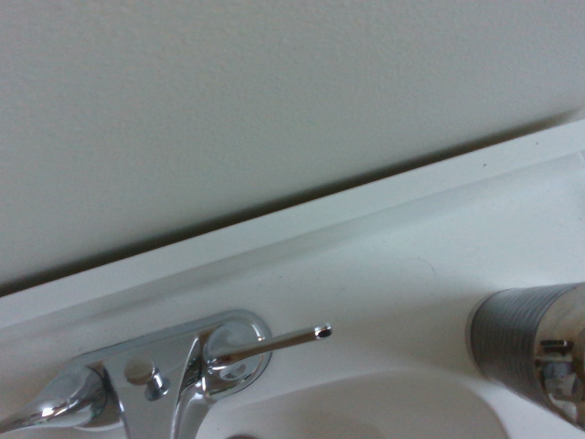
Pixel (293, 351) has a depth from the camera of 36.9 centimeters.
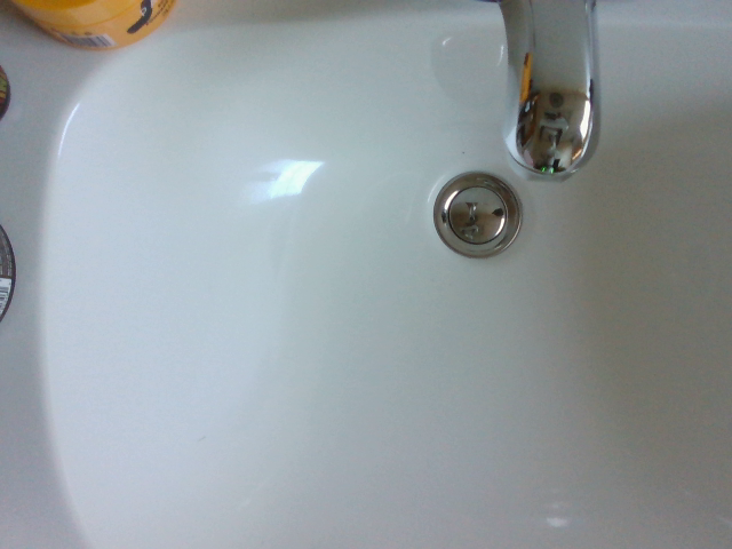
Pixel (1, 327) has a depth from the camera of 32.3 centimeters.
